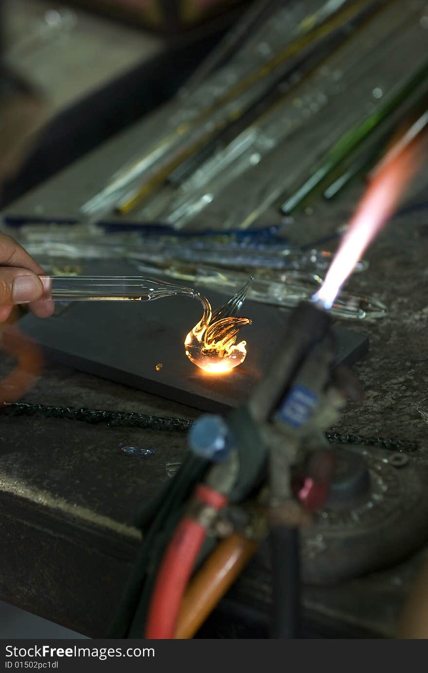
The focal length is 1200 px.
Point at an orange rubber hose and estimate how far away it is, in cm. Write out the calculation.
Location: (212, 583)
Edges: (176, 638), (243, 537)
Span in pixels = sqrt((243 - 176)**2 + (638 - 537)**2) = 121 px
True span ~ 6.0 cm
Depth = focal length * true span / span in pixels = 1200 * 6.0 / 121 = 59.5 cm
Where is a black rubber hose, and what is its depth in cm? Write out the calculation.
Location: (285, 581)
Edges: (285, 526), (286, 638)
Span in pixels = sqrt((286 - 285)**2 + (638 - 526)**2) = 112 px
True span ~ 5.2 cm
Depth = focal length * true span / span in pixels = 1200 * 5.2 / 112 = 55.7 cm
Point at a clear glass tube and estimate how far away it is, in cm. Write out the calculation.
Location: (111, 288)
Edges: (44, 285), (204, 297)
Span in pixels = sqrt((204 - 44)**2 + (297 - 285)**2) = 160 px
True span ~ 10.6 cm
Depth = focal length * true span / span in pixels = 1200 * 10.6 / 160 = 79.5 cm
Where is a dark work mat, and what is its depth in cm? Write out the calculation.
Location: (162, 342)
Edges: (24, 331), (358, 358)
Span in pixels = sqrt((358 - 24)**2 + (358 - 331)**2) = 335 px
True span ~ 22.0 cm
Depth = focal length * true span / span in pixels = 1200 * 22.0 / 335 = 78.8 cm
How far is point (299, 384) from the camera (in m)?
0.56
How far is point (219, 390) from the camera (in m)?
0.73
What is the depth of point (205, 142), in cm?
108.6
